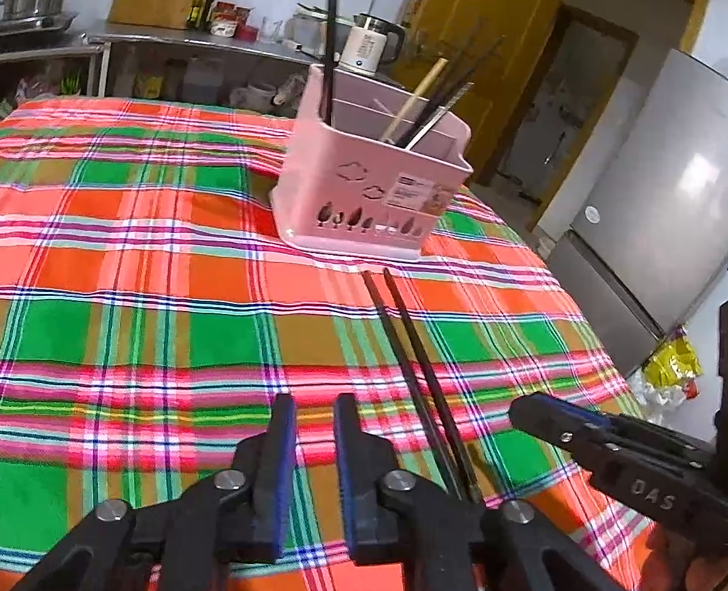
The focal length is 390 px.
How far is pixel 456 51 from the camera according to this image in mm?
1494

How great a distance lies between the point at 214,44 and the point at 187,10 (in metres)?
0.403

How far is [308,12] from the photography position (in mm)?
1236

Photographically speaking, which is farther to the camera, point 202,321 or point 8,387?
point 202,321

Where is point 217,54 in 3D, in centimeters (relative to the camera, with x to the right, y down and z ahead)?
(-56.4, -99.6, 127.1)

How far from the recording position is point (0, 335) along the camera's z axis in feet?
0.492

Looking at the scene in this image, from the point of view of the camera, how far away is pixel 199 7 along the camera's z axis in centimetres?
112.8

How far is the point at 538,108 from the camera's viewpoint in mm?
3241

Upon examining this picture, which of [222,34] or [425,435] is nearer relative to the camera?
[425,435]

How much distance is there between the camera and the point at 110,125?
0.367 meters

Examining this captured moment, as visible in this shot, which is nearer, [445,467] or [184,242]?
[445,467]

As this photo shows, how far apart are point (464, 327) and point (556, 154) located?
13.928 ft

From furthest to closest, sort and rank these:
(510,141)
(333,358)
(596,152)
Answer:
(510,141) → (596,152) → (333,358)

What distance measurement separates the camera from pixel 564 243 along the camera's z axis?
3.885ft

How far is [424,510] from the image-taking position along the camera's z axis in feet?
0.229

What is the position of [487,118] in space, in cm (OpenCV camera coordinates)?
(70.7, -97.6, 191.3)

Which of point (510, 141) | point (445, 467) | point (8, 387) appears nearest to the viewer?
point (8, 387)

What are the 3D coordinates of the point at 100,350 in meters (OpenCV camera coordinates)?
(-0.149, 0.031, 0.181)

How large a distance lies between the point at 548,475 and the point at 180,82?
1674 mm

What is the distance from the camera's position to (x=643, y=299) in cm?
95.8

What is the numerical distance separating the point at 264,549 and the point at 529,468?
24.1 centimetres

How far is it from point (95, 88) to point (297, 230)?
112.0 cm

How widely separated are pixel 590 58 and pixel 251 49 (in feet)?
10.588
